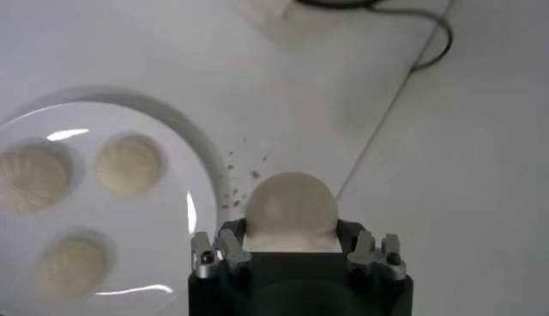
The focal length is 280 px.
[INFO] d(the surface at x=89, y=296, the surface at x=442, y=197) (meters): 0.675
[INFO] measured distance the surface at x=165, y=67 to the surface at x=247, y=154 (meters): 0.179
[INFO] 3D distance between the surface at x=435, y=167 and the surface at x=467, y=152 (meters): 0.088
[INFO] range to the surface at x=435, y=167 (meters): 0.577
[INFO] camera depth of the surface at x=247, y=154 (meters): 0.467
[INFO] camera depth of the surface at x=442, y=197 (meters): 0.596
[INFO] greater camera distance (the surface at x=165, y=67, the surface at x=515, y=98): surface at x=515, y=98
